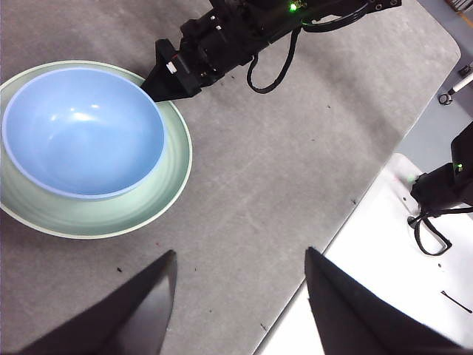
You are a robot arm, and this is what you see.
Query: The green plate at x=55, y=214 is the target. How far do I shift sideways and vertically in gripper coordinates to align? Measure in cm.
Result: Go 17.5 centimeters left and 7.1 centimeters down.
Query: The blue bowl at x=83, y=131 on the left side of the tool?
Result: Yes.
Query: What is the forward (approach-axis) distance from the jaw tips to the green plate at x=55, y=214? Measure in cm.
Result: Close to 17.7 centimeters.
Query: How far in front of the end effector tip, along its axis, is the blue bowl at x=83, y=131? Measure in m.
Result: About 0.249 meters.
